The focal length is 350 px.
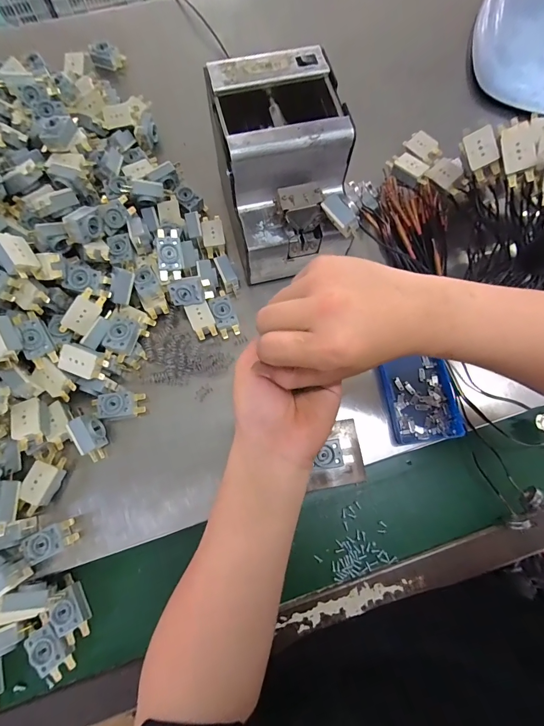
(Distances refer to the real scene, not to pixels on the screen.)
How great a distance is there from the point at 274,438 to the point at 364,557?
221mm

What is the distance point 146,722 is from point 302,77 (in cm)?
56.7

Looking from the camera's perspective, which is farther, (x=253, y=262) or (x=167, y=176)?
(x=167, y=176)

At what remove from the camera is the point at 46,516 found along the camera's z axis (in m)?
0.368

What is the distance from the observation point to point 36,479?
0.346 m

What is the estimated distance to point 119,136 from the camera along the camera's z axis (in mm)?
468

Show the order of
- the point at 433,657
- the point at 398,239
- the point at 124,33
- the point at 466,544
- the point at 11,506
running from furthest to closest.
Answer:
the point at 124,33
the point at 398,239
the point at 466,544
the point at 11,506
the point at 433,657

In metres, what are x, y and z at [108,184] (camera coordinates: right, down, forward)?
(-0.204, -0.224, 0.434)

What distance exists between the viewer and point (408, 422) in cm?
38.7

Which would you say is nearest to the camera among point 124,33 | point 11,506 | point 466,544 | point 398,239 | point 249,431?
point 249,431

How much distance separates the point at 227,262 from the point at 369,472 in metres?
0.299

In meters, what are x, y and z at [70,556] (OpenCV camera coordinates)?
(-0.203, 0.196, 0.350)

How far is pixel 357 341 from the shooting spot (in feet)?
0.665

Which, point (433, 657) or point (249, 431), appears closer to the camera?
point (249, 431)

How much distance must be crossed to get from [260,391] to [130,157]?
1.365 feet

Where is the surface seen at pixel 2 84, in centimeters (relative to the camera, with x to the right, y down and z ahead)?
(-35.3, -36.5, 45.5)

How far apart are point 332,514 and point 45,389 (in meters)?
0.335

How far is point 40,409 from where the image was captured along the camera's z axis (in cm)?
35.4

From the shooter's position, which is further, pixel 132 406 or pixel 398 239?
pixel 398 239

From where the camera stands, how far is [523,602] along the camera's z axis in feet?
0.944

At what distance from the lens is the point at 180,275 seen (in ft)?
1.363

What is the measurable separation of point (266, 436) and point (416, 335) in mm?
123

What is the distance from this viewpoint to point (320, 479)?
349 mm
